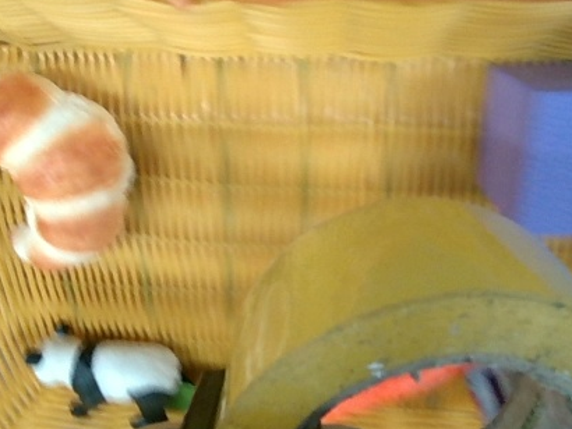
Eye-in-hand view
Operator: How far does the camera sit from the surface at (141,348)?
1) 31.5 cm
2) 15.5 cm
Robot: 1
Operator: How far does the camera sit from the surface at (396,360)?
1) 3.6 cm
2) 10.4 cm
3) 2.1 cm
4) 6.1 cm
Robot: 2
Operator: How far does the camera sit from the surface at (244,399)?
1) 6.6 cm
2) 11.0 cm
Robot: 2
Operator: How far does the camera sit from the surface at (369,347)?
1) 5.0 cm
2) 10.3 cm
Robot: 2
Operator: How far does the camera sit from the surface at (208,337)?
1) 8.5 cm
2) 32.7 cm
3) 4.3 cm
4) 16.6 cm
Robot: 2
